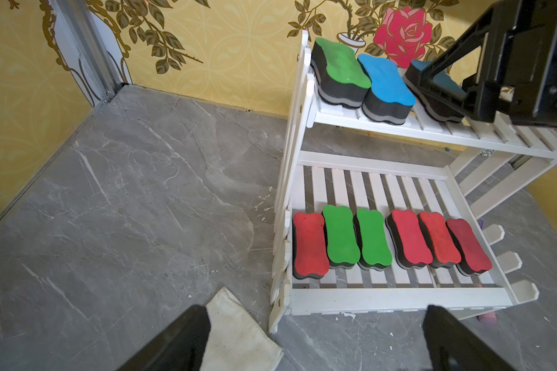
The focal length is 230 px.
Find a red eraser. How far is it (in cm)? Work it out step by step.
Position in the image: (309, 248)
Opposite edges: (311, 213), (311, 277)
Apparent size = 277 - 213 = 64 px
True size ≈ 6.9 cm
Depth = focal length · true size / apparent size = 230 · 6.9 / 64 = 24.8 cm
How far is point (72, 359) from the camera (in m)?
0.270
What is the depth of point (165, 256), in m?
0.355
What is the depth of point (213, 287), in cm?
34.6
